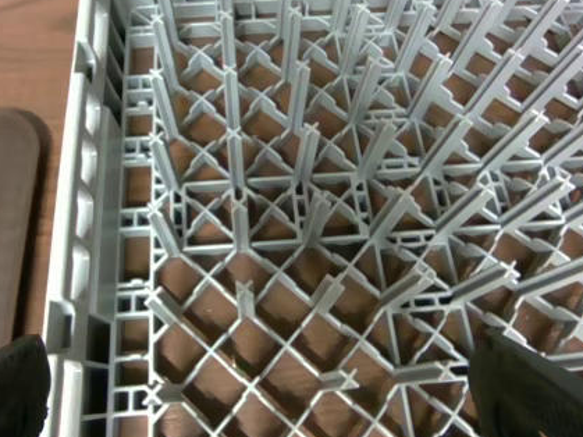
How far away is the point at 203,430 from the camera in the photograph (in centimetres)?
31.3

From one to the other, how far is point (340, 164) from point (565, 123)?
7.89 inches

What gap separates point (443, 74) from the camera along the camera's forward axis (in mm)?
352

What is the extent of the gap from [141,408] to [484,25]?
40.1 cm

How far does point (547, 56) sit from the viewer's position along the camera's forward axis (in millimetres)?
444

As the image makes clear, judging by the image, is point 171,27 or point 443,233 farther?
point 171,27

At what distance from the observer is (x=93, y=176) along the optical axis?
0.312 m

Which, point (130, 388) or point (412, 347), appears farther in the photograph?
point (412, 347)

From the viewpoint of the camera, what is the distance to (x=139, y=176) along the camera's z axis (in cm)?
37.9

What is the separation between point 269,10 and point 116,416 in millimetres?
389

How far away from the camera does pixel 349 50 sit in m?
0.394

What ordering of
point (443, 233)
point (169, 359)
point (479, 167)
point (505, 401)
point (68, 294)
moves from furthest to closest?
point (479, 167), point (443, 233), point (169, 359), point (68, 294), point (505, 401)

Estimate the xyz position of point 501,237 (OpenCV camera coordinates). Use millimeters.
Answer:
(168, 15, 378)

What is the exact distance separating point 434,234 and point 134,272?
239 millimetres

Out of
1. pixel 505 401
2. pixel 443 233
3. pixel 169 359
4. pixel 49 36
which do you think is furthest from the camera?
pixel 49 36

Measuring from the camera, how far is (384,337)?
0.341 m

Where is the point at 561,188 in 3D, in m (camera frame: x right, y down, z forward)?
(0.175, -0.020, 0.307)

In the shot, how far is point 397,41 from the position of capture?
44.7 cm

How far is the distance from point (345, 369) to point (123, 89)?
0.301 m

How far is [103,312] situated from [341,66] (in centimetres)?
29.2

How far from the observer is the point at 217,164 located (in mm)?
372

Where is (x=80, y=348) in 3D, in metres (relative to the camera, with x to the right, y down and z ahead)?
(-0.128, 0.078, 0.264)

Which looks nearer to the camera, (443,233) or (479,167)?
(443,233)
